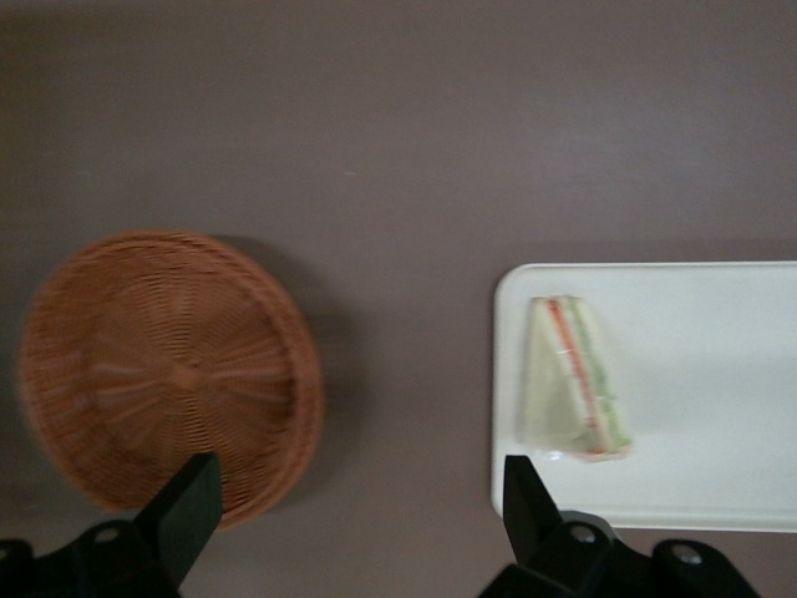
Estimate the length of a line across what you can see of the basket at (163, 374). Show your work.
Real span ~ 29.2 cm
Edge pixels: (20, 349), (322, 399)
Span in pixels = sqrt((322 - 20)**2 + (399 - 349)**2) = 306 px
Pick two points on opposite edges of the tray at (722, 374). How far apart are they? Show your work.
Real span ~ 26.5 cm
Edge pixels: (643, 263), (643, 526)
Span in pixels = 526 - 263 = 263 px
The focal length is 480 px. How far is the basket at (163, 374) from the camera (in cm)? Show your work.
Depth = focal length * real span / span in pixels = 480 * 29.2 / 306 = 45.8 cm
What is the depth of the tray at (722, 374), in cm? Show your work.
Depth = focal length * real span / span in pixels = 480 * 26.5 / 263 = 48.4 cm
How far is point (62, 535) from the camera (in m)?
0.541
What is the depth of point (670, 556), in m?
0.094
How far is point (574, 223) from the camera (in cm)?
44.5
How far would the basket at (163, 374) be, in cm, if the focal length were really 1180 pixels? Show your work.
Depth = focal length * real span / span in pixels = 1180 * 29.2 / 306 = 112.6 cm
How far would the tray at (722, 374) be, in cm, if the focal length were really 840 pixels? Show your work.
Depth = focal length * real span / span in pixels = 840 * 26.5 / 263 = 84.6 cm
